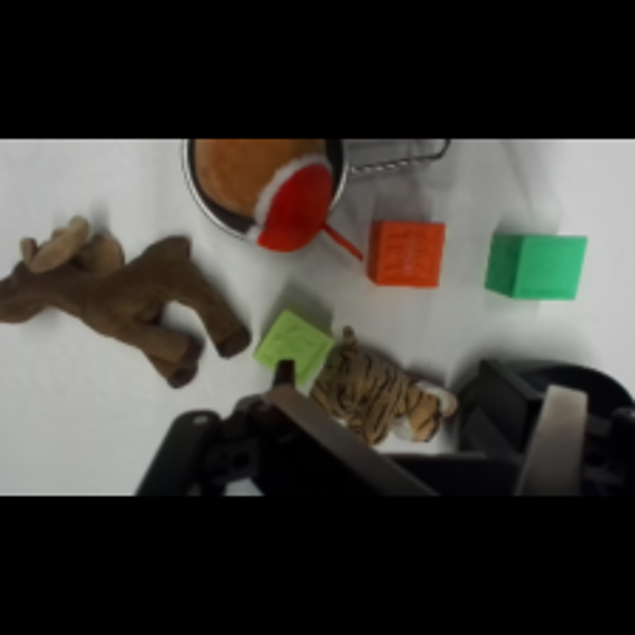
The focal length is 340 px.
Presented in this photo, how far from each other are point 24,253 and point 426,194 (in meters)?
0.365

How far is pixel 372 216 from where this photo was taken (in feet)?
1.079

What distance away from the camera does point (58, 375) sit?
36.5 centimetres

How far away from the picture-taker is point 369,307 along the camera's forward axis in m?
0.351

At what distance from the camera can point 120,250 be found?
33.1cm

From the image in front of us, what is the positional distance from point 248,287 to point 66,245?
0.156 m

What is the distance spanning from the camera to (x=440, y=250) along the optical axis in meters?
0.289

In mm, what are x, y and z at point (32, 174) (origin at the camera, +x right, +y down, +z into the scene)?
(-263, -136, 315)

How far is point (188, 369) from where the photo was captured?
0.356 metres

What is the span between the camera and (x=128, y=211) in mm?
325

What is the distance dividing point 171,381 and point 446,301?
0.956 feet

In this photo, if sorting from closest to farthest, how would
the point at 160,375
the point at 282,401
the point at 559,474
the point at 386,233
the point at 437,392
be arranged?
the point at 559,474
the point at 282,401
the point at 386,233
the point at 437,392
the point at 160,375

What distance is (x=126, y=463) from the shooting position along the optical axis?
0.392m

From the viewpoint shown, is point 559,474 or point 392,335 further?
point 392,335

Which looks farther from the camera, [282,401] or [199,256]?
[199,256]

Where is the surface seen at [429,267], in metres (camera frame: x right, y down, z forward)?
(0.095, -0.046, 0.293)

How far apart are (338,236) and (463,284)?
15.8cm

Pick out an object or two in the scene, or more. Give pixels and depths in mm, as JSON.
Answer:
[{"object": "brown plush animal", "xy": [120, 290], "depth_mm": 295}, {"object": "red block", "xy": [406, 253], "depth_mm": 290}, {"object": "tiger plush", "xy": [375, 392], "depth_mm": 316}, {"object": "lime block", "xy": [293, 341], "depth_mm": 312}, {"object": "green block", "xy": [537, 265], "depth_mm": 293}]
